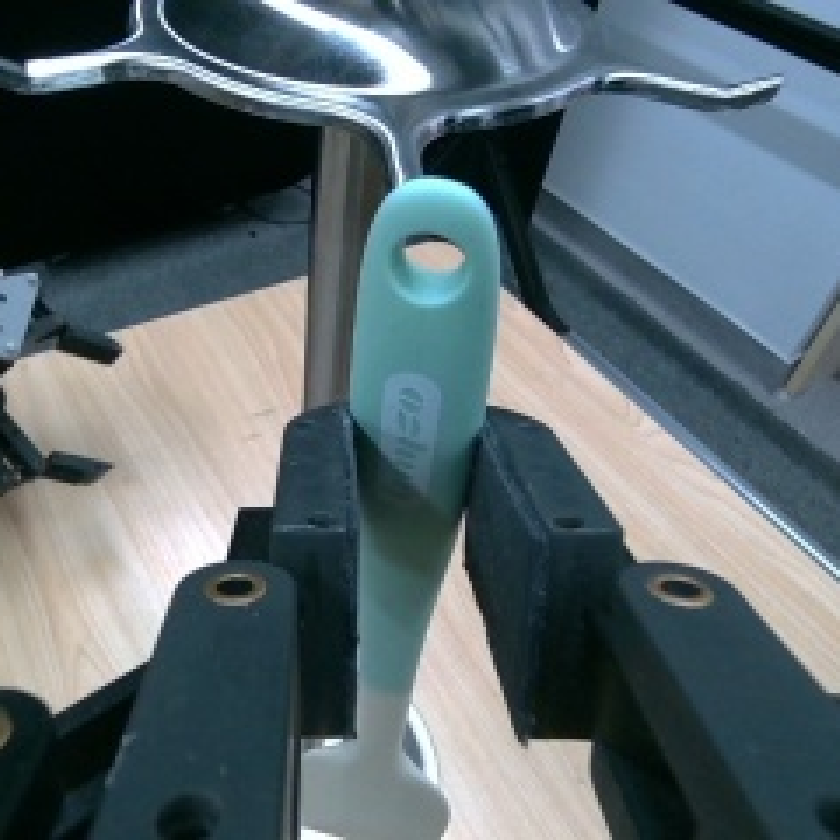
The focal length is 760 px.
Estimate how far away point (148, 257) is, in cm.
181.9
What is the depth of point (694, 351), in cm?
159.0
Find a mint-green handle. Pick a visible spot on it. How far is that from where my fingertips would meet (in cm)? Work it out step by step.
Where the fingertips would meet: pixel (404, 478), depth: about 11.2 cm
Mint-green handle: pixel (425, 309), depth: about 8.9 cm
Ahead = object depth - fingertip depth = 8.9 - 11.2 = -2.3 cm
Right of the fingertips: about 0.1 cm
Down from the fingertips: about -2.1 cm
Straight-line distance = sqrt(ahead^2 + right^2 + down^2) = sqrt((-2.3)^2 + 0.1^2 + (-2.1)^2) = 3.1 cm
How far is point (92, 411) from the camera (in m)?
0.599
